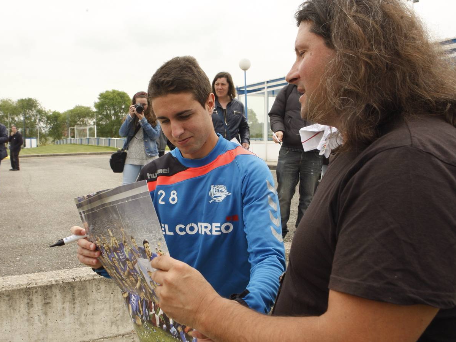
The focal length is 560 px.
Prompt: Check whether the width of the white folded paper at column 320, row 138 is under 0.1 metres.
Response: no

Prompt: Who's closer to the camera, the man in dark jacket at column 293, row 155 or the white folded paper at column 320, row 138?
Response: the white folded paper

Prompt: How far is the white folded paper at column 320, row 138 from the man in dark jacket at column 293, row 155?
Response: 1.41 metres

